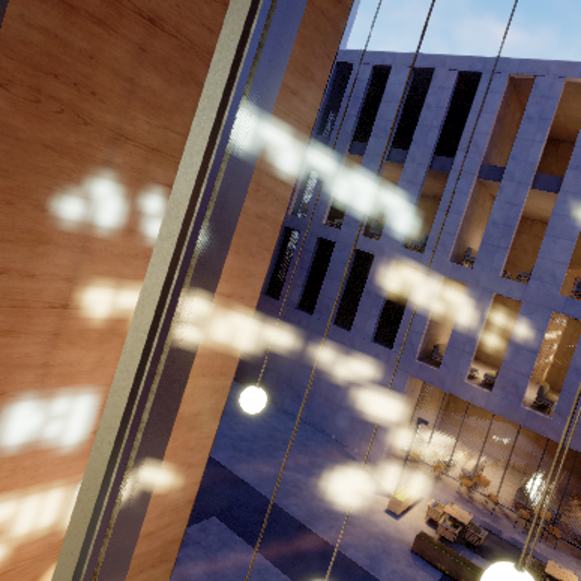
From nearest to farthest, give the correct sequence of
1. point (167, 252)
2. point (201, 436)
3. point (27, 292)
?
point (167, 252)
point (27, 292)
point (201, 436)

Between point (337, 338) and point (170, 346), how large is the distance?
63.1ft

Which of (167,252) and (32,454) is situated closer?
(167,252)

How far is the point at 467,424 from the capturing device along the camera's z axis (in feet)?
77.8

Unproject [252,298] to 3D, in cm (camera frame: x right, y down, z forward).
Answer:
(-36, 6, 490)

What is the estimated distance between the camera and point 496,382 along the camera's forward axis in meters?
16.6

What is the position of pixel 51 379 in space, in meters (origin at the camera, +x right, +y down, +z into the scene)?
(-1.64, 0.60, 3.51)

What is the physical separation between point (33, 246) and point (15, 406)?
3.57 ft

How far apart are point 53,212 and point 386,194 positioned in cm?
2677

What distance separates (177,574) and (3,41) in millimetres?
10896

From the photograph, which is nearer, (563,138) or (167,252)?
(167,252)

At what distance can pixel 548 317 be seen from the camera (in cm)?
1575

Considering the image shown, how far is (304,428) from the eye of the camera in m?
20.2

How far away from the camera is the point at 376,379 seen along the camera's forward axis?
63.0 feet

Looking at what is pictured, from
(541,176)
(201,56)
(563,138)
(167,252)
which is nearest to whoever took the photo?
(167,252)

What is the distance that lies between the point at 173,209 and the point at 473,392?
17527 millimetres

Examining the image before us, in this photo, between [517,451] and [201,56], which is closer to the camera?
[201,56]

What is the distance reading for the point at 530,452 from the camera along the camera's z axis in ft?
72.1

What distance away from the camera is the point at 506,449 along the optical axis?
74.1 feet

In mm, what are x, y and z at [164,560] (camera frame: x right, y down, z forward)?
(-1252, 2711, 5170)

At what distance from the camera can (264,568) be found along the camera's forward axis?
1160cm

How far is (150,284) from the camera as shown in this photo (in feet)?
4.43

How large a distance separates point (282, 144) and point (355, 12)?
39709 mm
